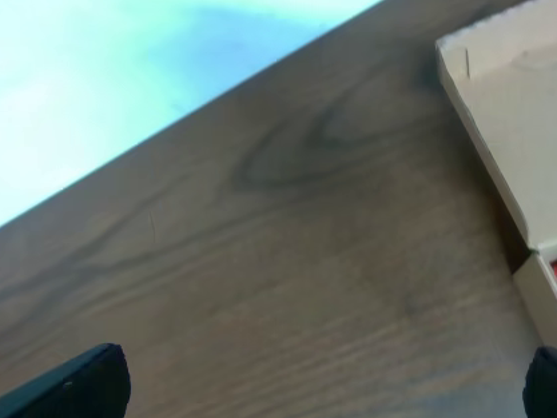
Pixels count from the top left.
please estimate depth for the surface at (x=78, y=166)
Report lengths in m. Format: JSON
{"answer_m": 0.487}
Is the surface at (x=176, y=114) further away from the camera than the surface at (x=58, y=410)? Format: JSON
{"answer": true}
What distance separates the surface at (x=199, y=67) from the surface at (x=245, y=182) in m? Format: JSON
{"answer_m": 0.118}
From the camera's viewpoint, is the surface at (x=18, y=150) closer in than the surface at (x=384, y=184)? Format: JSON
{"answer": false}
